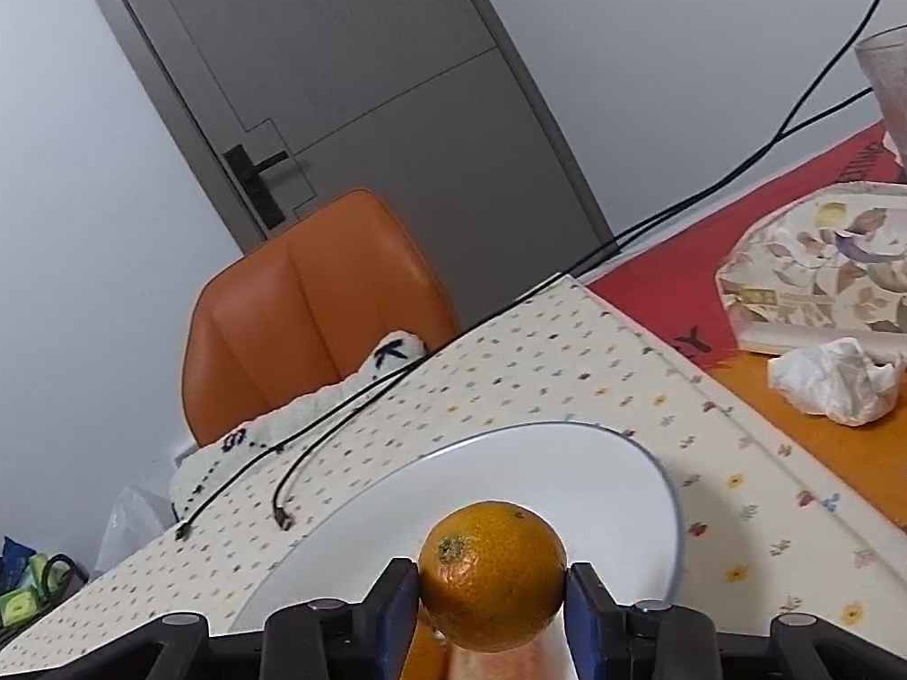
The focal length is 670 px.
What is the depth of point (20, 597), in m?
1.520
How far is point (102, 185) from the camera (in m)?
1.459
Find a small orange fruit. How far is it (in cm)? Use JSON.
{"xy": [492, 561], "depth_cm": 13.1}
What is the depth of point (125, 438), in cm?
168.7
